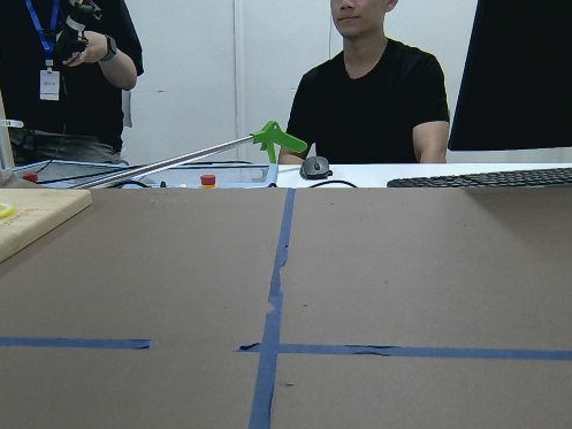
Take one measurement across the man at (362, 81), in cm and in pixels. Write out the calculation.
Physical size ≈ 43.4 cm
Edge pixels: (300, 81), (443, 81)
Size in pixels = 443 - 300 = 143 px
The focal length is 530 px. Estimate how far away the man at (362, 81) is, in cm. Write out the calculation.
Depth = focal length · physical size / size in pixels = 530 · 43.4 / 143 = 160.9 cm
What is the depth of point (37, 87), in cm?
159.5
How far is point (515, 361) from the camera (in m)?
0.296
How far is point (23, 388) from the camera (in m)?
0.281
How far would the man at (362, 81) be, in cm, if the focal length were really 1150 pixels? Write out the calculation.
Depth = focal length · physical size / size in pixels = 1150 · 43.4 / 143 = 349.0 cm
